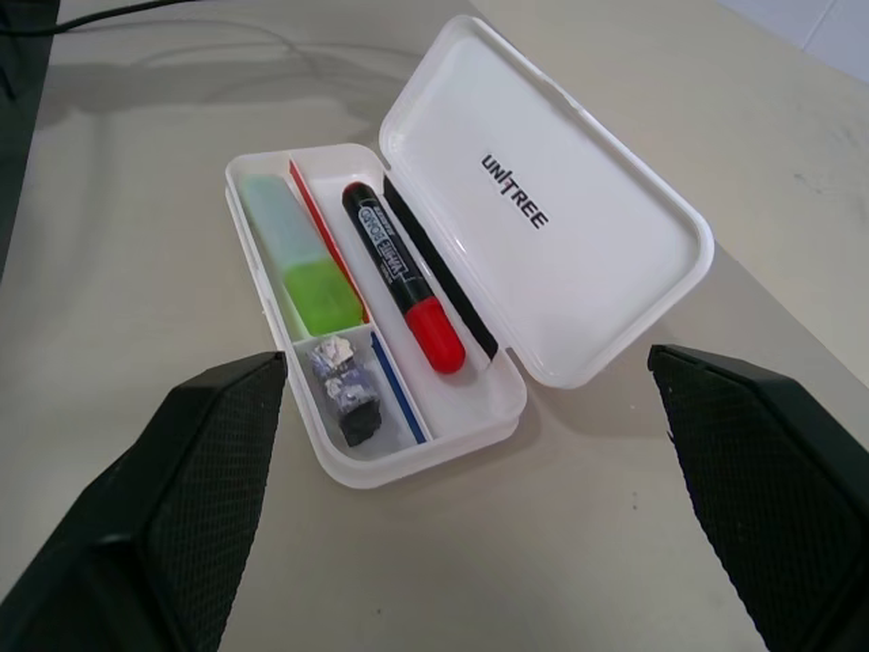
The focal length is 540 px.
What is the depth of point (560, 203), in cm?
23.1
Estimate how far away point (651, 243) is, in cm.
19.9
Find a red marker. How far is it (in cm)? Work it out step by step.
Position in the image: (424, 313)
Opposite edges: (388, 286), (419, 269)
Span in the image = √((419 − 388)² + (286 − 269)²) = 35 px
Physical span ≈ 1.7 cm
Distance from the camera = focal length × physical span ÷ span in the image = 540 × 1.7 ÷ 35 = 26.2 cm
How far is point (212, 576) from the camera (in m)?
0.067
